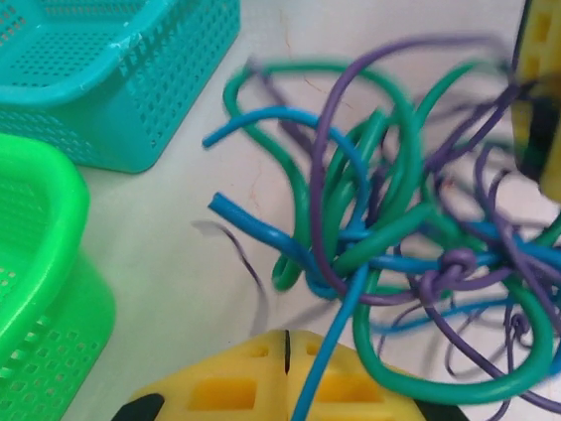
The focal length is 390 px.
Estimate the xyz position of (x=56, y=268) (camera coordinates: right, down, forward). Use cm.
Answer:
(-8.2, 2.1, 14.2)

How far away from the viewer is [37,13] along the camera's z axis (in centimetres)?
46.1

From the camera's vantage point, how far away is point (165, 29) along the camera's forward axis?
248 millimetres

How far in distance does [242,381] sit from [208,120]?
10.62 inches

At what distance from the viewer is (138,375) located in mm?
209

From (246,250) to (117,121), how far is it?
4.40 inches

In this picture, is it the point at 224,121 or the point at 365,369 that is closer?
the point at 365,369

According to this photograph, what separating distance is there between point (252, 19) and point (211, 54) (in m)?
0.088

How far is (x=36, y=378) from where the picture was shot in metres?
0.167

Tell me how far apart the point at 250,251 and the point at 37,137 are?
153 mm

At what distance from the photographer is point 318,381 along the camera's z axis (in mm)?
65

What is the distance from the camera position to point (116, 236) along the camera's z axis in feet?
0.873

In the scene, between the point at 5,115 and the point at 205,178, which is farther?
the point at 205,178

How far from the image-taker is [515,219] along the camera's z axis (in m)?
0.215

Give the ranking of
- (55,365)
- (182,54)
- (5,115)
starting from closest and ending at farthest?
(55,365) < (5,115) < (182,54)

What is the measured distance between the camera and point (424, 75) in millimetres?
294

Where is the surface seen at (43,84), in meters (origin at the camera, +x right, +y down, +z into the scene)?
(-0.242, -0.128, 0.394)
